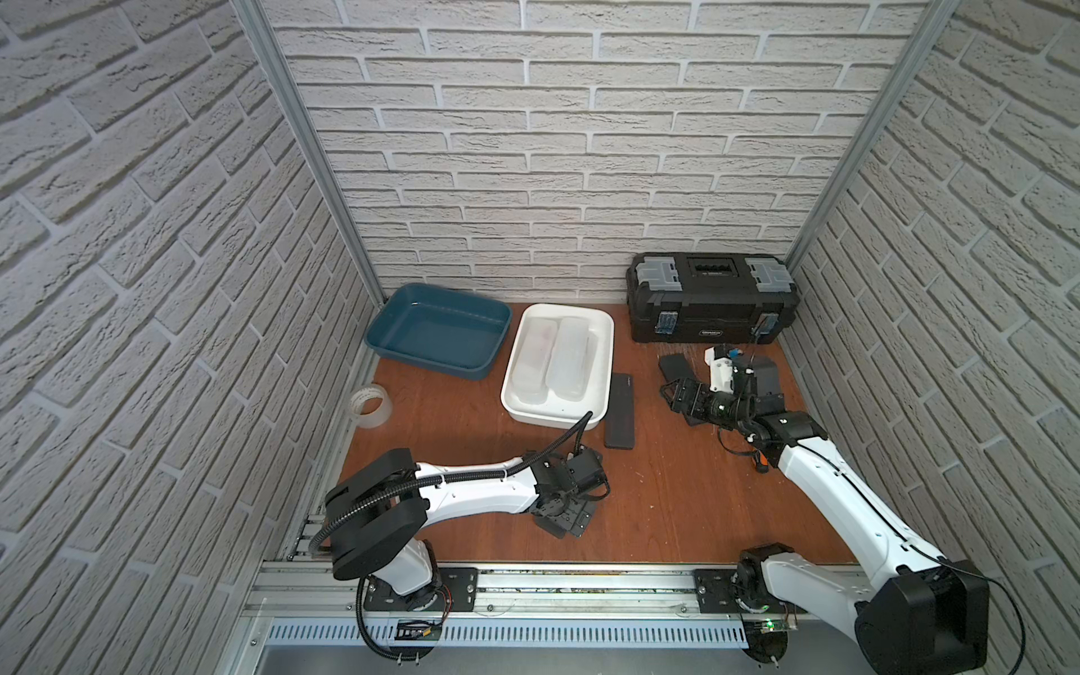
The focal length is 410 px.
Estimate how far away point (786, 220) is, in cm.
107.0
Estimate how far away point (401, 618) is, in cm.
73.3
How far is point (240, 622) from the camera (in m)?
0.728
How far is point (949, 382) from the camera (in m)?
0.698
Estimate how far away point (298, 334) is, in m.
0.878
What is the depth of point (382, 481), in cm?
45.6
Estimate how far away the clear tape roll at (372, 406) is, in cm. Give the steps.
Physical span ≈ 11.0 cm
Edges: (372, 383), (372, 429)
Apparent span = 429 - 383 = 46 px
Distance from the camera = focal length × physical span / apparent span = 410 × 11.0 / 46 = 98.0 cm
